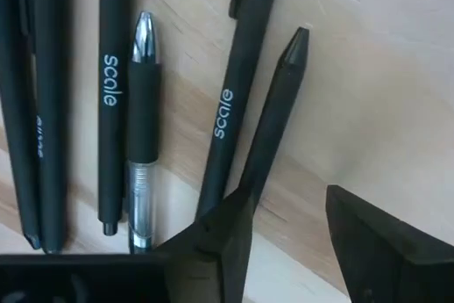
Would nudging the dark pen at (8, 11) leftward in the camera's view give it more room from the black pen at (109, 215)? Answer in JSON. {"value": "yes"}
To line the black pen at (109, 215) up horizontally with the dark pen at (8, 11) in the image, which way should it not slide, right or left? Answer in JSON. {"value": "right"}
